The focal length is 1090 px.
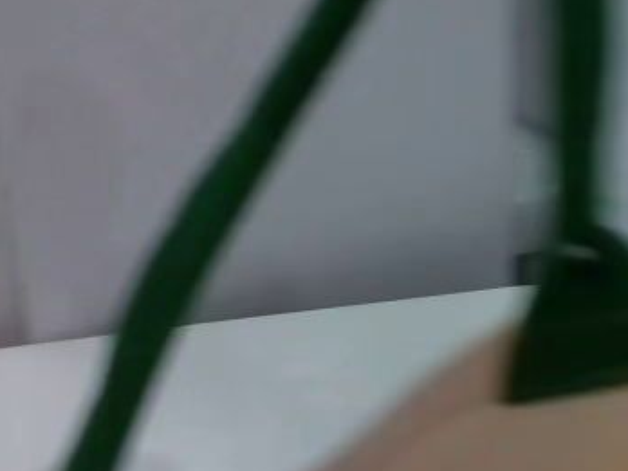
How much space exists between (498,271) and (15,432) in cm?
37.9

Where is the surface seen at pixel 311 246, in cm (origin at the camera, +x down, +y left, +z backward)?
(0.8, 0.2, -78.6)

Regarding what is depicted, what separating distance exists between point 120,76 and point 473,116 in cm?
24.3

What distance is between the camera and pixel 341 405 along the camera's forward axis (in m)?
0.60

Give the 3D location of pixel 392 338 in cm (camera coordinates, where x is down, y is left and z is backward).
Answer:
(6.5, -4.9, -68.5)

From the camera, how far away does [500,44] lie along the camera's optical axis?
763 millimetres

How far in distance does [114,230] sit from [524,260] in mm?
301

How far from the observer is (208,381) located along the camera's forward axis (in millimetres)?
645

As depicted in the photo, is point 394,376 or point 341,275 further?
point 341,275

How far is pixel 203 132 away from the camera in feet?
2.45

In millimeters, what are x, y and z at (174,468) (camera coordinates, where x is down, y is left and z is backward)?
(116, 70, -548)

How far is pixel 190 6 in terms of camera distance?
724 mm

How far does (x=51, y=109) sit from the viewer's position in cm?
72.9

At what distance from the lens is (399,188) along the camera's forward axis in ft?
2.57

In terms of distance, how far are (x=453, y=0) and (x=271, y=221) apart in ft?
0.64

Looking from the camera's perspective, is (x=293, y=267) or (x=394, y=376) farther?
(x=293, y=267)

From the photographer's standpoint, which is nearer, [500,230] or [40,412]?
[40,412]

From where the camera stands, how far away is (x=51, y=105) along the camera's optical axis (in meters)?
0.73

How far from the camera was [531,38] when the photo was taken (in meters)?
0.77

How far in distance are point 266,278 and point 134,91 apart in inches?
6.21

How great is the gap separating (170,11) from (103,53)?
5.0 centimetres
